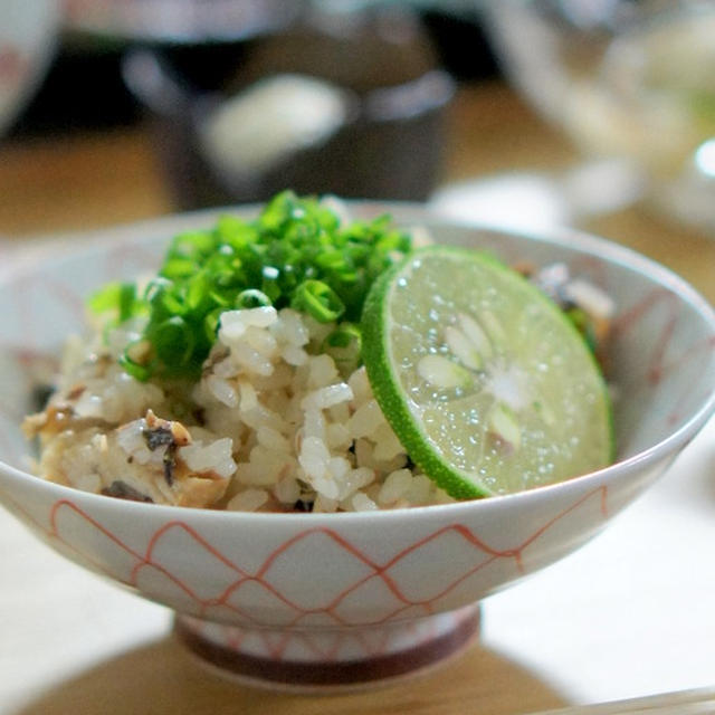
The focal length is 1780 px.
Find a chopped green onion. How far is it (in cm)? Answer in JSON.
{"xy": [253, 278], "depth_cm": 29.5}
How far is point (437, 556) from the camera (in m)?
0.252
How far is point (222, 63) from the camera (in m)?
0.577
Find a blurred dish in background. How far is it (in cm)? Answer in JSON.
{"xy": [304, 112], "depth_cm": 50.1}
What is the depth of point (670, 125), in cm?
48.9
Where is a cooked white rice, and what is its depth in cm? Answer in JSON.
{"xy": [230, 425], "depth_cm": 28.2}
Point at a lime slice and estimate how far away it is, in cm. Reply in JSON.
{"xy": [482, 374], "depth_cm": 28.6}
